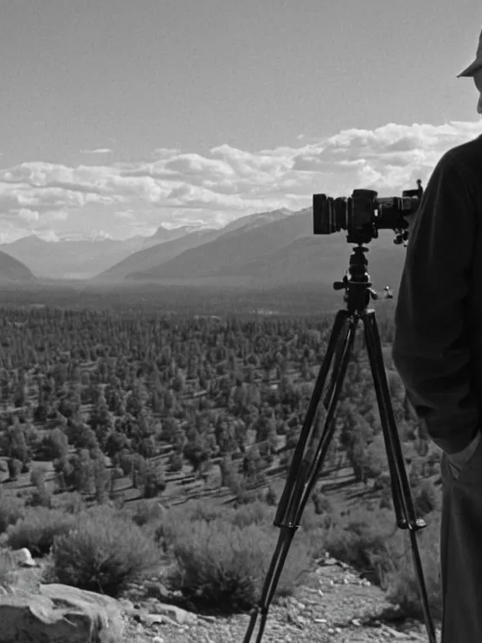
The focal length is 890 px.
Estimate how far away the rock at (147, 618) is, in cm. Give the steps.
Opposite edges: (132, 616), (166, 621)
Physical span ≈ 19.3 cm
Span in pixels = √((166 − 132)² + (621 − 616)²) = 34 px
Depth = focal length × physical span / span in pixels = 890 × 19.3 / 34 = 505.2 cm
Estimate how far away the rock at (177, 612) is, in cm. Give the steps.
Opposite edges: (151, 604), (196, 623)
Physical span ≈ 28.4 cm
Span in pixels = √((196 − 151)² + (623 − 604)²) = 49 px
Depth = focal length × physical span / span in pixels = 890 × 28.4 / 49 = 515.8 cm
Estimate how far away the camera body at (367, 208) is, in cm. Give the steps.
Opposite edges: (312, 221), (418, 208)
Physical span ≈ 35.5 cm
Span in pixels = √((418 − 312)² + (221 − 208)²) = 107 px
Depth = focal length × physical span / span in pixels = 890 × 35.5 / 107 = 295.3 cm
